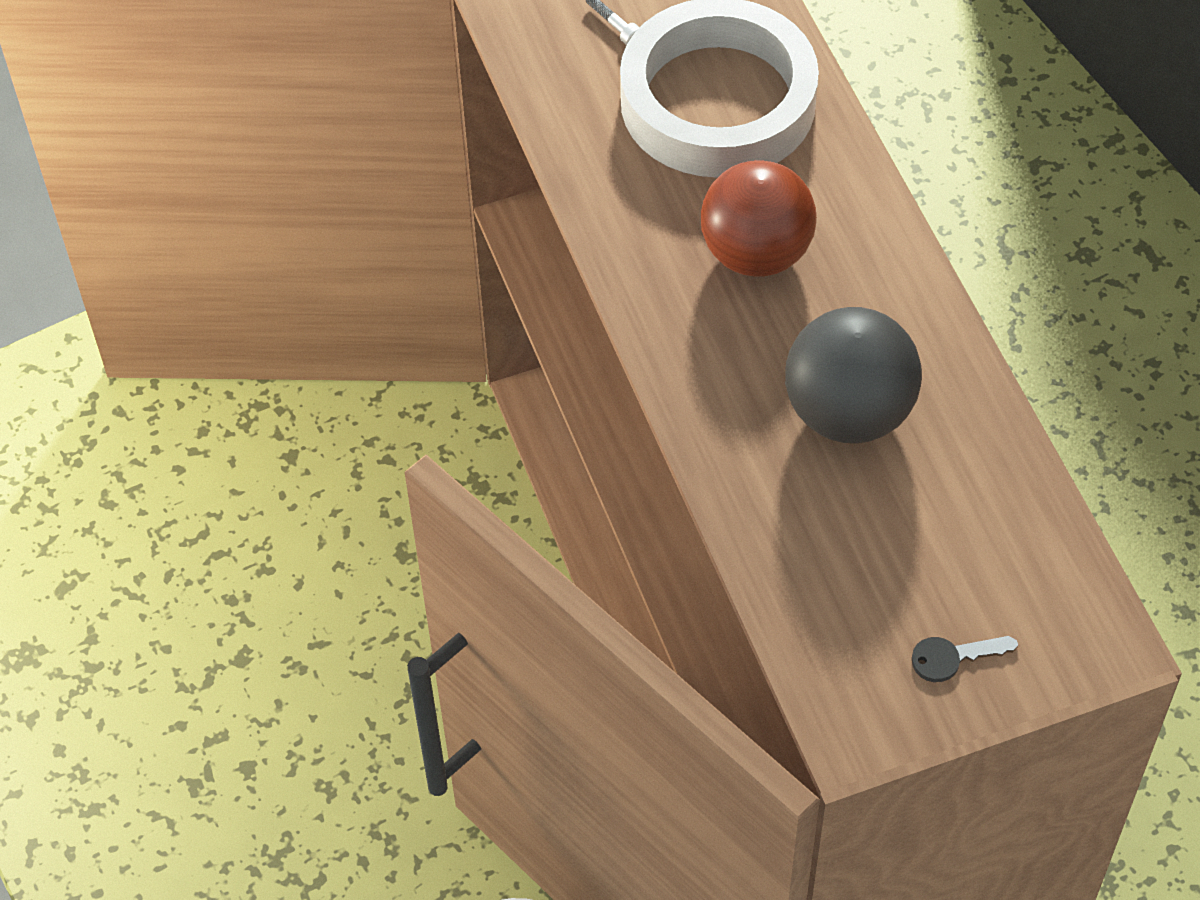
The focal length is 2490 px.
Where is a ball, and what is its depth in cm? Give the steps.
Pixel: (758, 218)
Opposite edges: (701, 219), (816, 219)
Size in the image = 816 - 701 = 115 px
True size ≈ 5.6 cm
Distance from the camera = focal length × true size / size in the image = 2490 × 5.6 / 115 = 121.3 cm
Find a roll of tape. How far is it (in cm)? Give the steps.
Pixel: (724, 32)
Opposite edges: (621, 89), (816, 89)
Size in the image = 816 - 621 = 195 px
True size ≈ 10.0 cm
Distance from the camera = focal length × true size / size in the image = 2490 × 10.0 / 195 = 127.7 cm
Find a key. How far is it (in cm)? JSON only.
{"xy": [951, 655], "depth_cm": 111.5}
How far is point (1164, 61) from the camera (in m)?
1.704
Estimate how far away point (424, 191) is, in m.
1.492
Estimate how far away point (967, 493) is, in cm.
116.6
